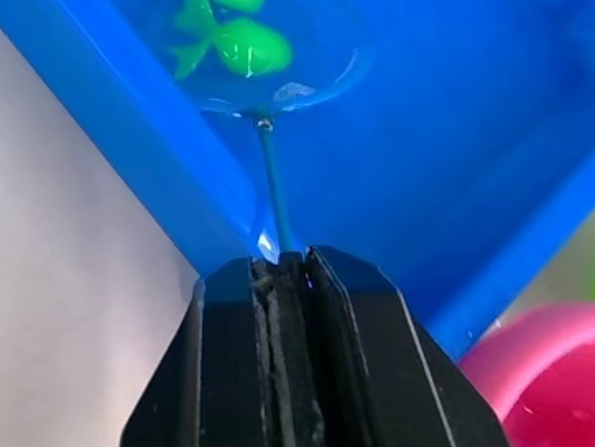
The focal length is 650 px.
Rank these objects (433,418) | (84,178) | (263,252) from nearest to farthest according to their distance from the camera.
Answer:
(433,418) → (263,252) → (84,178)

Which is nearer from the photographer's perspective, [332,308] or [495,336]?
[332,308]

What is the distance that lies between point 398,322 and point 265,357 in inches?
0.58

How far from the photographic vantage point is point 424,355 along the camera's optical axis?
0.067m

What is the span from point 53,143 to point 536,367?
14.0 centimetres

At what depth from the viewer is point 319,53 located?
0.216 meters

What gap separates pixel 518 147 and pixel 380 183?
0.059 metres

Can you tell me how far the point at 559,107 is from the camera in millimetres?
250

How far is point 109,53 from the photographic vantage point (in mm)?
122

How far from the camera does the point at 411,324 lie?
71 millimetres

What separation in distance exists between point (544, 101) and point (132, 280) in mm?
168

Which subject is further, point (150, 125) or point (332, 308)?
point (150, 125)

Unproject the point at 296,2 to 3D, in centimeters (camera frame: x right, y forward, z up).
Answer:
(0.0, 21.8, 7.5)

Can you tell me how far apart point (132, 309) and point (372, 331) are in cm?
12.5

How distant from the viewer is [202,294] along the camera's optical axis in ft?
0.251

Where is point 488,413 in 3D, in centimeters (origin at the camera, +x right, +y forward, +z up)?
(1.8, 6.4, -1.8)

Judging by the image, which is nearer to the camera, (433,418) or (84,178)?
(433,418)

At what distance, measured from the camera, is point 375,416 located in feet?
0.200

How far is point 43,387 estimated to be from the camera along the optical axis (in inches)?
6.62

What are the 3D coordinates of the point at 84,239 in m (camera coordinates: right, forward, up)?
(-0.061, 0.181, -0.004)

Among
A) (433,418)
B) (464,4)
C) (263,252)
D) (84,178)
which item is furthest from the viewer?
(464,4)

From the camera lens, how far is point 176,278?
186 mm
